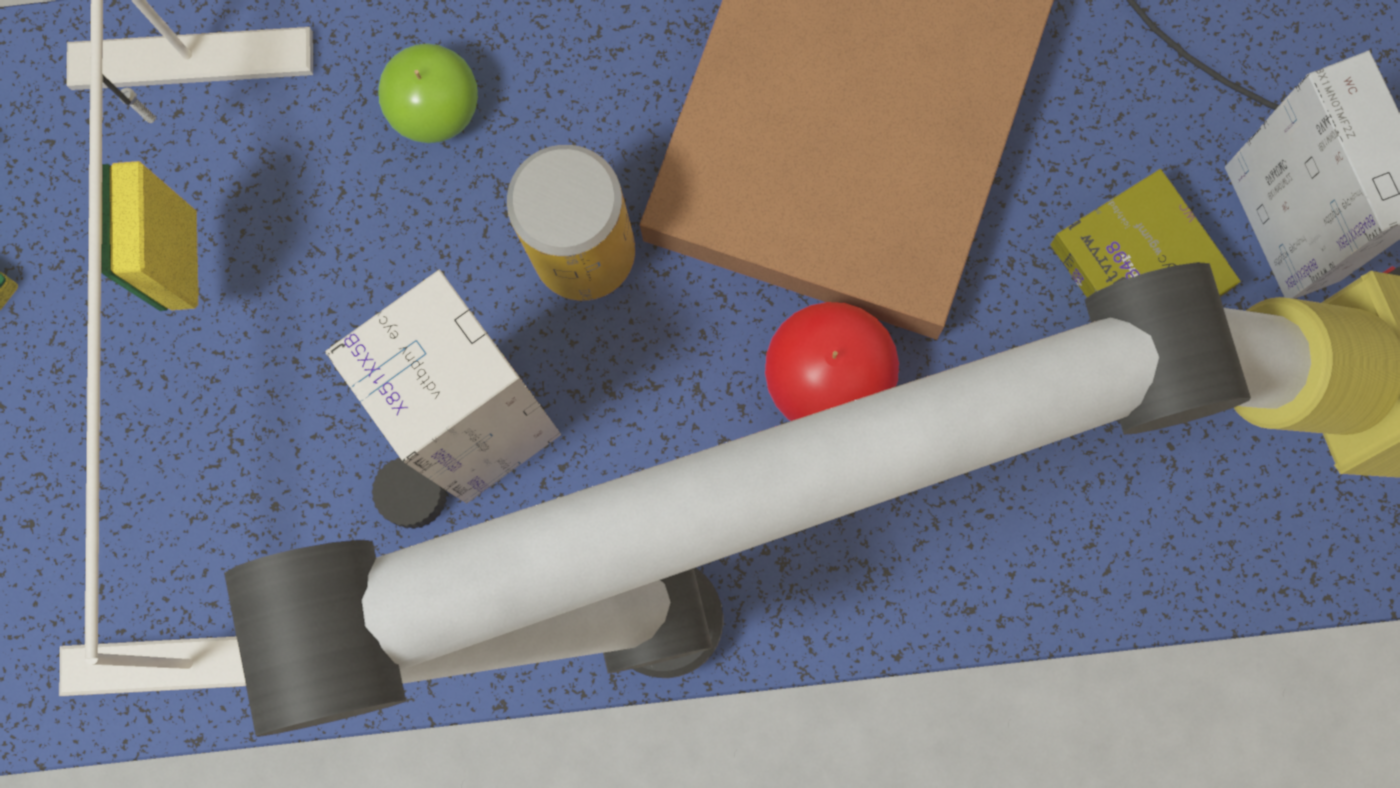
The nearer to the camera, of the box near x=443, y=390 and the cap near x=407, y=496, is the box.
The bolt near x=138, y=105 has a depth from the camera of 1.014 meters.
The distance between the camera and the can near x=572, y=221 comes out to 0.975 meters.
As far as I can tell, the point at x=371, y=608 is 0.605 meters from the camera.
The nearer to the camera, of the point at x=962, y=148 and the point at x=710, y=500, is the point at x=710, y=500.
The camera sees the point at x=87, y=95 at a depth of 1.127 meters.
Along the camera's viewing axis, the point at x=776, y=267 is 1.051 meters out.
